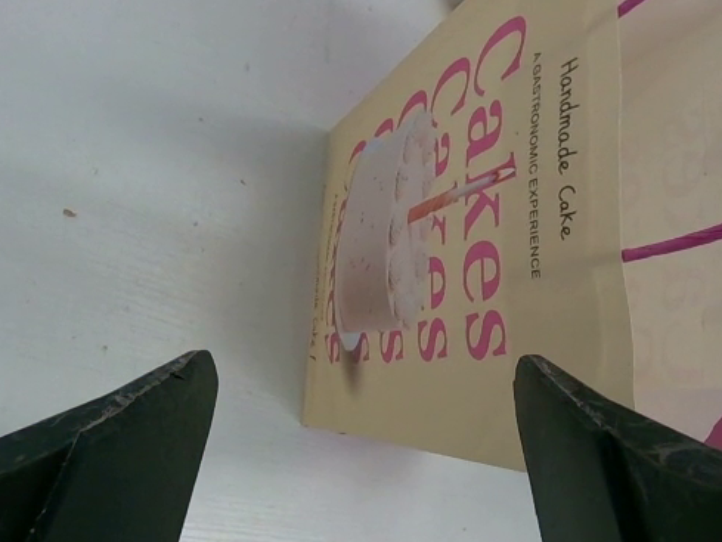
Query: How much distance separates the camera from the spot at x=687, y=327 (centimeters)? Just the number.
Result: 25.2
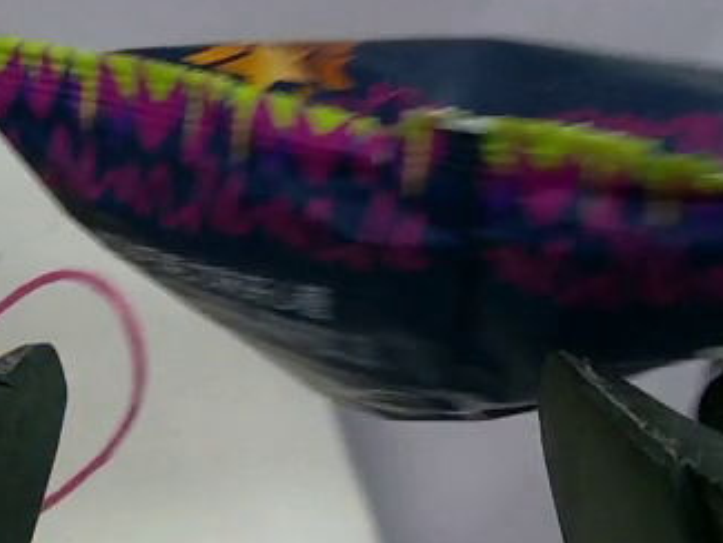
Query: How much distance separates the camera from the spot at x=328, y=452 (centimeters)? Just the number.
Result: 94.9
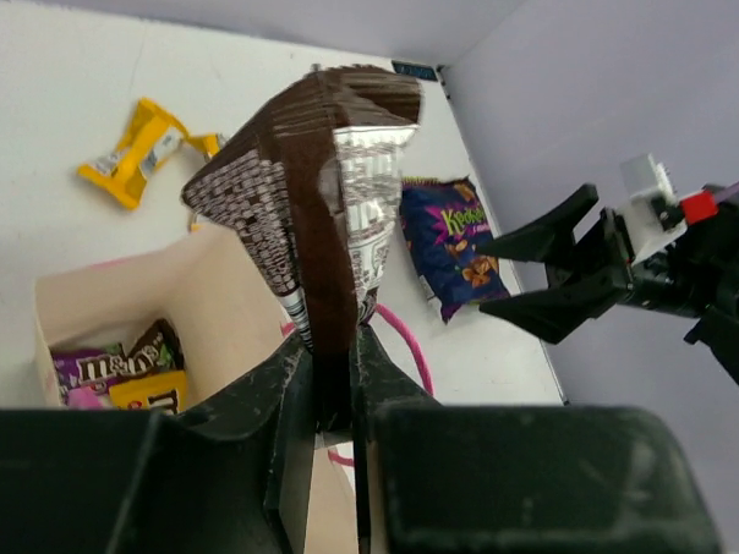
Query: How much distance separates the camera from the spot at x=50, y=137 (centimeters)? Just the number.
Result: 46.9
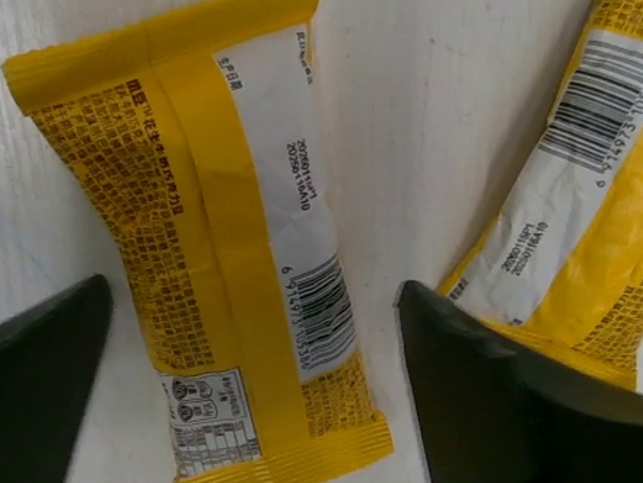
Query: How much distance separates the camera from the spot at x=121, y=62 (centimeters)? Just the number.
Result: 10.7
